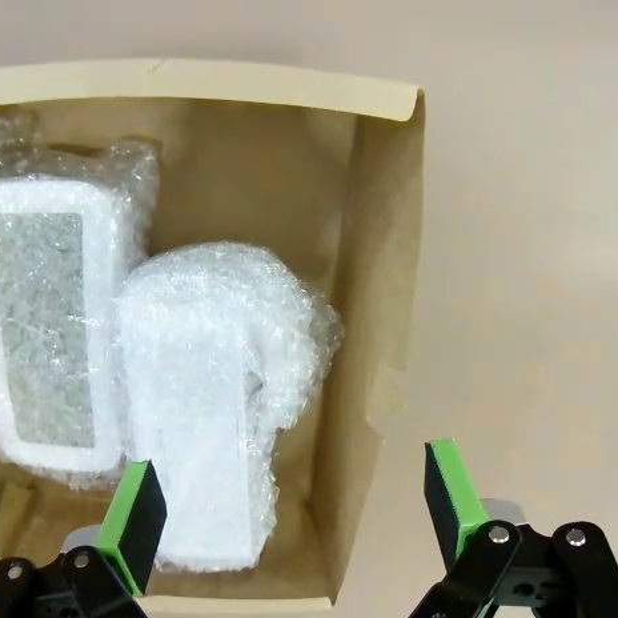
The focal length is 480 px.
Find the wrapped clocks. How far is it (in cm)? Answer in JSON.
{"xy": [208, 401], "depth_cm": 17.3}
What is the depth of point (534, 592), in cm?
8.6
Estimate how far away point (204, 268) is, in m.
0.167
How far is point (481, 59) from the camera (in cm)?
22.2
